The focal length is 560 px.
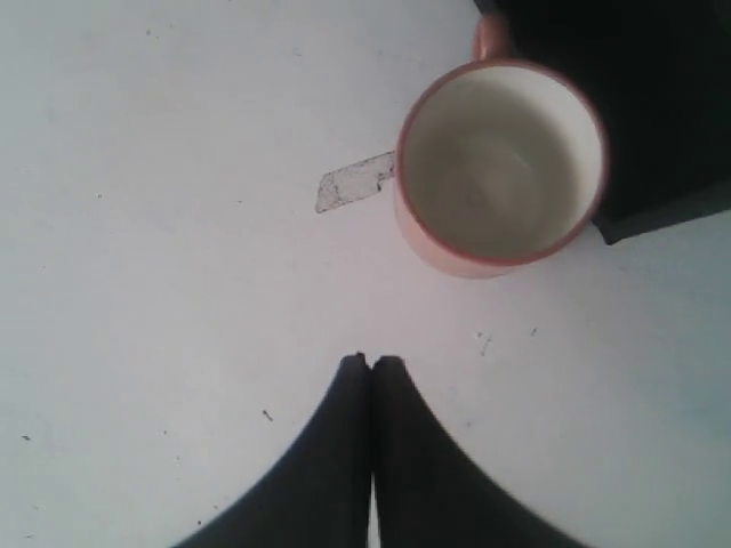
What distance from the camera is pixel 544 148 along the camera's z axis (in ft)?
0.863

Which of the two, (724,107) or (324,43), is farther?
(324,43)

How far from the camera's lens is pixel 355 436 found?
85 mm

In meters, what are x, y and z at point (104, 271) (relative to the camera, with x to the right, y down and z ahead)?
(-0.146, 0.013, 0.318)

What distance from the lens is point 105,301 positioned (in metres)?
0.316

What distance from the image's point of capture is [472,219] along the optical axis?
0.973ft

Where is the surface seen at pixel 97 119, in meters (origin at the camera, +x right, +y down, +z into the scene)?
(-0.155, -0.076, 0.331)

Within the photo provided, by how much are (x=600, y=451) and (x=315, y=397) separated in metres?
0.146

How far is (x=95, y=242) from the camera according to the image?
32.1cm

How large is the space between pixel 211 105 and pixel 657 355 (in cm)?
27.6

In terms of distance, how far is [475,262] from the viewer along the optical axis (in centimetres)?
21.0

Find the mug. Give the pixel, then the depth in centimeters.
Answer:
(501, 166), 29.7 centimeters

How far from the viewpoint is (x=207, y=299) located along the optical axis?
31.1cm

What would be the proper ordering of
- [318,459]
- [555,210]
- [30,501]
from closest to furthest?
[318,459] < [555,210] < [30,501]

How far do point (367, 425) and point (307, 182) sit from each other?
0.235 metres

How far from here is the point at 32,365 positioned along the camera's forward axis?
314 millimetres

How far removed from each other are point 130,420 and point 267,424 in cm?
7.5

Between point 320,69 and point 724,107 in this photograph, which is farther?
point 320,69
